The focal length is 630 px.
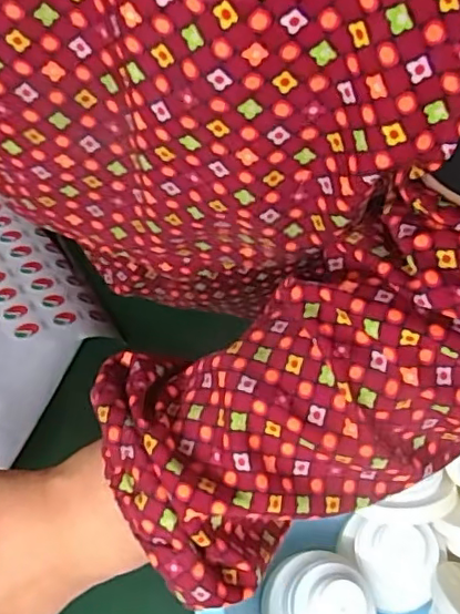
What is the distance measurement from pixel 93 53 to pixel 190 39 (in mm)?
57

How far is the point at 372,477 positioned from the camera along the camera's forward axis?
27.3cm

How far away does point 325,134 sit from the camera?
24.7cm

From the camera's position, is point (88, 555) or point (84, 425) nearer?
point (88, 555)

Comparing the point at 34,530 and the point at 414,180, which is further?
the point at 34,530

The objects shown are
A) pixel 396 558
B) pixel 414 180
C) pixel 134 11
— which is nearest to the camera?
pixel 134 11

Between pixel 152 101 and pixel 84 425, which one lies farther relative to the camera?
pixel 84 425

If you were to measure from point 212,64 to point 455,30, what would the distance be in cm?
8.0

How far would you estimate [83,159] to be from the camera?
302 mm

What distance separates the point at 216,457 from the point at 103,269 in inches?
10.43

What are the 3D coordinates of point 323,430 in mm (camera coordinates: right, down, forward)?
(38, 51, 255)

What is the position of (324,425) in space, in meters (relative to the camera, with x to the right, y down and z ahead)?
(0.039, 0.049, 0.256)

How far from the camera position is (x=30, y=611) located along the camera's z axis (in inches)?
11.42

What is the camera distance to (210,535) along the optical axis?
26.4 cm

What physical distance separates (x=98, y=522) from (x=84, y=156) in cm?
16.5

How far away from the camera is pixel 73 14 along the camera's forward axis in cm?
25.3

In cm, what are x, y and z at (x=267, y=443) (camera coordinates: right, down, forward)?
(1.6, 5.8, 26.5)

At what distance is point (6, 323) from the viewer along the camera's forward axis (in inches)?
21.16

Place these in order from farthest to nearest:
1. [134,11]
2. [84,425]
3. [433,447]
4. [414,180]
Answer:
1. [84,425]
2. [433,447]
3. [414,180]
4. [134,11]

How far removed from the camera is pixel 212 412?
0.275 metres

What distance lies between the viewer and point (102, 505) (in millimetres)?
279

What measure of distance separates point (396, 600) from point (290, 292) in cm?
27.6

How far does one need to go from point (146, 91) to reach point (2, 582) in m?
0.218
